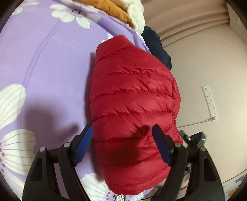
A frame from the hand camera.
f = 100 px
the red puffer jacket near (132,111) depth (centimetres): 12.9
range to the purple floral bedsheet near (51,65) (centimetres): 14.0
point (132,173) camera range (centimetres): 10.0
point (80,34) z-depth (centimetres): 22.3
point (123,140) camera distance (centimetres): 12.0
true distance the purple floral bedsheet near (51,65) to the red puffer jacket near (132,111) (centimetres): 18.2
shallower of point (138,176) and point (161,60): point (138,176)
which nearer point (105,33) or point (145,120): point (145,120)
